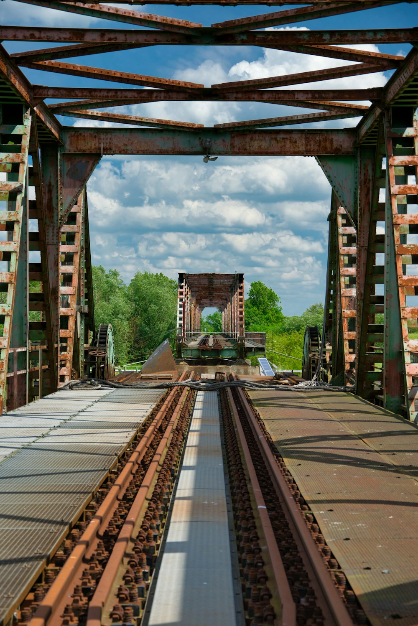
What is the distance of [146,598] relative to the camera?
4.07 metres

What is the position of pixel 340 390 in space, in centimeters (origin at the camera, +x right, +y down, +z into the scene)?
(294, 175, 1392)

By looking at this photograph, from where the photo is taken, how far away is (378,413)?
34.7ft

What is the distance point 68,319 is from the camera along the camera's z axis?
15164mm

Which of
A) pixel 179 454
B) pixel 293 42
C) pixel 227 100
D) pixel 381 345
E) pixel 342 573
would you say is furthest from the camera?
pixel 381 345

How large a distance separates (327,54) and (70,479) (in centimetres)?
835

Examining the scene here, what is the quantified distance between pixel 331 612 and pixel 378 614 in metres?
0.27

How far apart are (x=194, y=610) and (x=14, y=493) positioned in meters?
2.66

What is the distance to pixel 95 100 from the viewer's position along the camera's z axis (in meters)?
13.7

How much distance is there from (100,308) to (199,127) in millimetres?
59421

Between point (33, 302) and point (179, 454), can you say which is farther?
point (33, 302)

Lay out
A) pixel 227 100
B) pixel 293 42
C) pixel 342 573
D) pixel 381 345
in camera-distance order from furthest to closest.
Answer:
pixel 381 345 → pixel 227 100 → pixel 293 42 → pixel 342 573

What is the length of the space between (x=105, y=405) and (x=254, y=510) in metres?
6.51

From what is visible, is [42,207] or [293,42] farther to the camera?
[42,207]

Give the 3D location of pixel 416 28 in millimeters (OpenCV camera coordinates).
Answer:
(3284, -4492, 9805)

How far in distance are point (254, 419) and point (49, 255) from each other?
7.67 meters

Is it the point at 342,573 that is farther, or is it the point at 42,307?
the point at 42,307

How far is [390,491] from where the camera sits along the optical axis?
5953mm

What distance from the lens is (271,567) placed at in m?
4.28

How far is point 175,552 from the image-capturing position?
4805 millimetres

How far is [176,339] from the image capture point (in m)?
28.1

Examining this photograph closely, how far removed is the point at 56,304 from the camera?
15.0 metres

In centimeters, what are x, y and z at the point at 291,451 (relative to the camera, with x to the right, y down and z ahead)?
(102, 173, 771)
